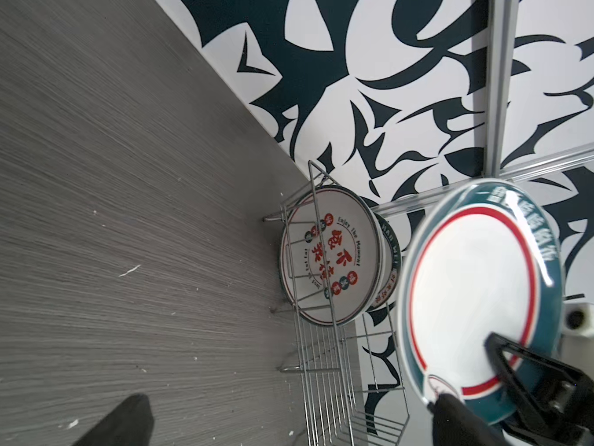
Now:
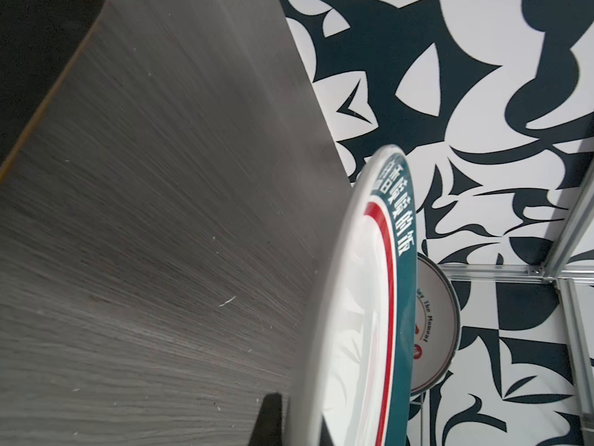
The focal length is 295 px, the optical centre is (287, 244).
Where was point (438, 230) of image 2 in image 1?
[378, 167]
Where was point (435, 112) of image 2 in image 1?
[329, 46]
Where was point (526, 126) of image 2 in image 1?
[416, 37]
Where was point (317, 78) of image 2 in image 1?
[204, 42]
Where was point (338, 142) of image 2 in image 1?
[250, 104]
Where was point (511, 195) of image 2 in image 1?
[430, 112]
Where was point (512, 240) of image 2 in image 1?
[448, 157]
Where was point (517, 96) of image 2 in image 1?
[397, 8]
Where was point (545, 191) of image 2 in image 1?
[458, 99]
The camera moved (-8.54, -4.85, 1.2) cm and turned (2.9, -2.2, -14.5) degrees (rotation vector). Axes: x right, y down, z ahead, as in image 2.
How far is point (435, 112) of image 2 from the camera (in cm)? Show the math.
Same point in image 1: (329, 46)
Lens distortion: small, but non-square pixels can throw off triangulation
Estimated depth ≈ 48.8 cm
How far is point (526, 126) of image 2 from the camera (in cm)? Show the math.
Same point in image 1: (416, 37)
Lens distortion: small, but non-square pixels can throw off triangulation
Estimated depth ≈ 47.7 cm
